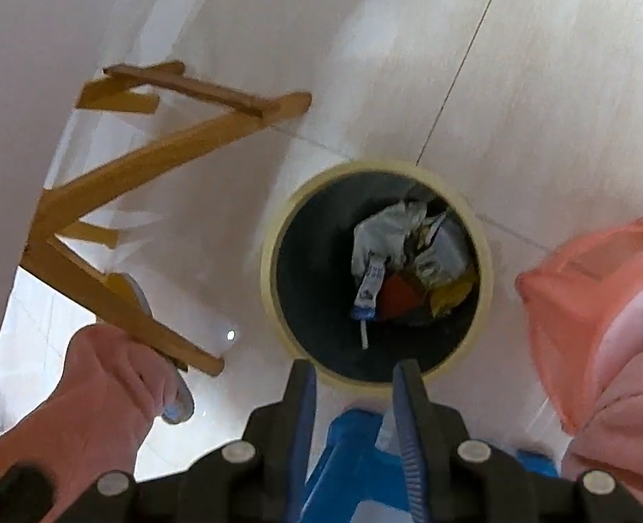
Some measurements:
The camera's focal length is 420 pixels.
[request] Is the point at column 624, row 112 in excess of 30 centimeters from the lens?
[reply] Yes.
[request] Does the point at column 289, row 250 fall at a range of less than 60 centimeters from the camera?
[reply] Yes.
[request] Which one is deeper in the image, the point at column 125, row 430 or the point at column 22, row 71?
[reply] point at column 125, row 430
[request] Camera-to-point at column 26, row 394 range? Use centimeters. A rough figure will do.
[reply] 113
